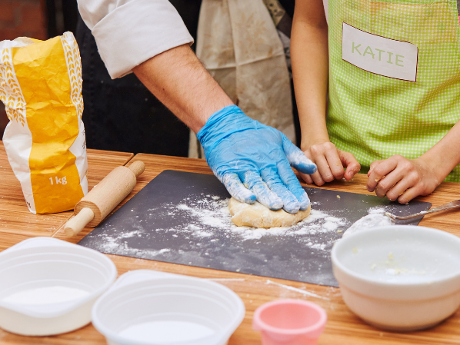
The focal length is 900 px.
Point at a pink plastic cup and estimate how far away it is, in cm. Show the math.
Position in the image: (289, 322)
Opposite edges: (252, 322), (325, 321)
Size in pixels = sqrt((325 - 252)**2 + (322 - 321)**2) = 73 px
True size ~ 7.7 cm
Distance = focal length * true size / size in pixels = 900 * 7.7 / 73 = 94.9 cm
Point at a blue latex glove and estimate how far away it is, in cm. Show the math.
Position in the image: (255, 160)
Opposite edges: (208, 121), (308, 205)
Size in pixels = sqrt((308 - 208)**2 + (205 - 121)**2) = 131 px
True size ~ 19.1 cm
Distance = focal length * true size / size in pixels = 900 * 19.1 / 131 = 131.2 cm
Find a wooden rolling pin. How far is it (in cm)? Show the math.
Position in the image: (104, 197)
Opposite edges: (65, 234), (142, 162)
Size in pixels = sqrt((142 - 65)**2 + (234 - 162)**2) = 105 px
True size ~ 14.5 cm
Distance = focal length * true size / size in pixels = 900 * 14.5 / 105 = 124.3 cm
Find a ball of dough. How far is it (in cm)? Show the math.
Position in the image: (262, 215)
Opposite edges: (229, 211), (308, 216)
Size in pixels = sqrt((308 - 229)**2 + (216 - 211)**2) = 79 px
True size ~ 10.6 cm
Distance = focal length * true size / size in pixels = 900 * 10.6 / 79 = 120.8 cm
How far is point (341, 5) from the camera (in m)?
1.467
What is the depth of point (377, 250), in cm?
105.8
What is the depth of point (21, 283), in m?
1.049
